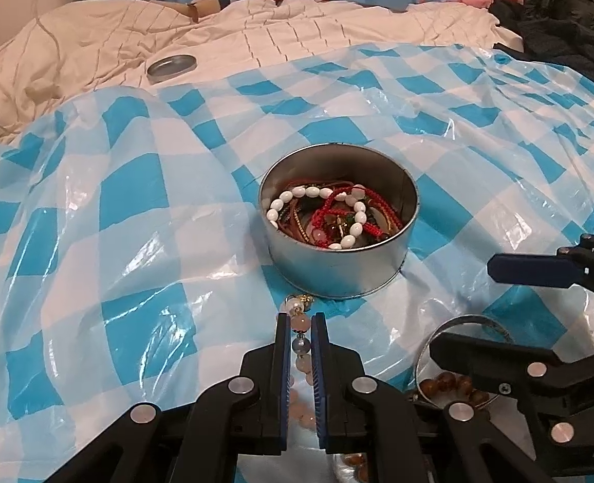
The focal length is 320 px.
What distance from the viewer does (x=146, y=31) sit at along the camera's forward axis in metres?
0.652

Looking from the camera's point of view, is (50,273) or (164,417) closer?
(164,417)

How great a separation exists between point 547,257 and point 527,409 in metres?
0.099

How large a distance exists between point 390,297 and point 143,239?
0.533ft

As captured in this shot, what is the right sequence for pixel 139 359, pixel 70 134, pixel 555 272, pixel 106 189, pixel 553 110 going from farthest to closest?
pixel 553 110 > pixel 70 134 > pixel 106 189 > pixel 139 359 > pixel 555 272

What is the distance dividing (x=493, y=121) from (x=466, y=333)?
28.7cm

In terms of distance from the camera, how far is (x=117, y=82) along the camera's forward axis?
1.713 feet

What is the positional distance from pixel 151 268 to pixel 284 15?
799mm

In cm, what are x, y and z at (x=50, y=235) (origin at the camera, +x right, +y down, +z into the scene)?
(-19.7, -0.5, 19.7)

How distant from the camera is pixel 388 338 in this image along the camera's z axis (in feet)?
0.570

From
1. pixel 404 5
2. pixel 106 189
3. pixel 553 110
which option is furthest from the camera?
pixel 404 5

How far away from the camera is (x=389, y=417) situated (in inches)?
2.59

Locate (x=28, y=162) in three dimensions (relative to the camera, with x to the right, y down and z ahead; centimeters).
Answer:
(-34.4, -10.2, 28.8)

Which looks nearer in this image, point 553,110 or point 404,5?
point 553,110

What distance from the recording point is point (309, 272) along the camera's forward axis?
18.1 cm

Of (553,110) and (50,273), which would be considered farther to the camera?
(553,110)

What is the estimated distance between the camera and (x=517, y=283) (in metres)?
0.148

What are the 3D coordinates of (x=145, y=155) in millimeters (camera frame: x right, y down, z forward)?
(-119, -68, 223)

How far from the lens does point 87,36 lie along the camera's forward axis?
1.803 ft

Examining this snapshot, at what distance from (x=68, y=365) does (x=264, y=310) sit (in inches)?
5.18

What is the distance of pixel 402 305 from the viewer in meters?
0.187

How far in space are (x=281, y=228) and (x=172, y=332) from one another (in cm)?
9.9

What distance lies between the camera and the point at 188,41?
23.80 inches
